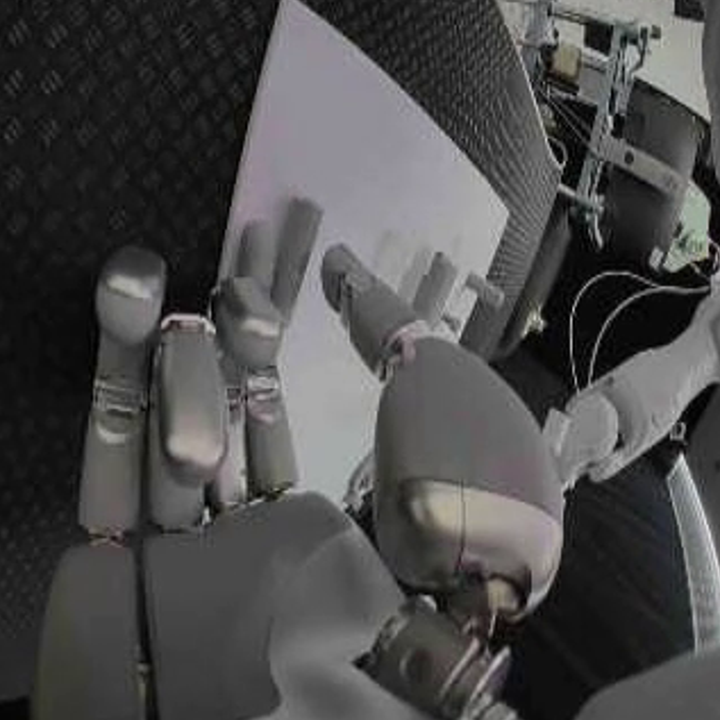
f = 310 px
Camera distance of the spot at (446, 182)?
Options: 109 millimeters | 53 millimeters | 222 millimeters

222 millimeters

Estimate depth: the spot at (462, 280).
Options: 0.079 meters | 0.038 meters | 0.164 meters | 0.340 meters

0.340 meters

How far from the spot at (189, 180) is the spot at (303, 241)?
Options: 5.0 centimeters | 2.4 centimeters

5.0 centimeters

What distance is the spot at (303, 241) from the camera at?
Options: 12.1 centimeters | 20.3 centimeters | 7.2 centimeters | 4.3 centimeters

12.1 centimeters

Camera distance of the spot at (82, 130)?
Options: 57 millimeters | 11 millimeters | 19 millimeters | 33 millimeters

57 millimeters

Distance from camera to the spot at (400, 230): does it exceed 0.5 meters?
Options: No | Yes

No

